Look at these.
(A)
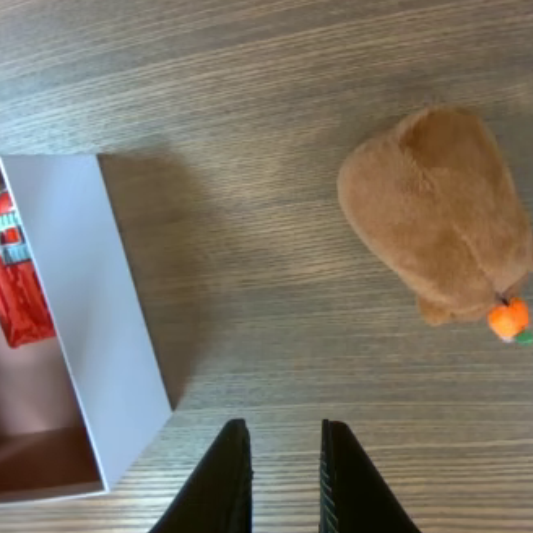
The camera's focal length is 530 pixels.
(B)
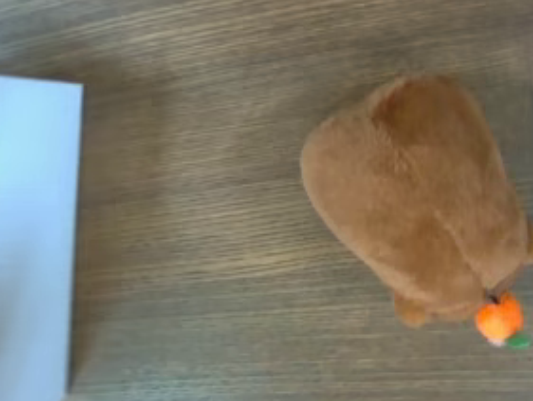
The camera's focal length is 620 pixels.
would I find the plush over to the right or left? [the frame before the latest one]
right
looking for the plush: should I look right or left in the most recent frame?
right
